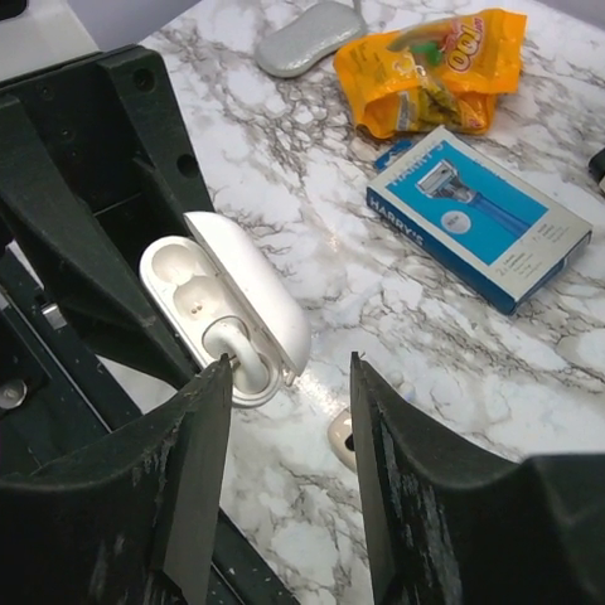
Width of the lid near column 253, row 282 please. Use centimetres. I'd put it at 1.4cm.
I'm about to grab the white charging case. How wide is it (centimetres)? Approximately 3.8cm.
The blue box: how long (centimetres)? Best guess, 19.4cm.
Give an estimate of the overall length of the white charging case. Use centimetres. Around 6.2cm, longest side.
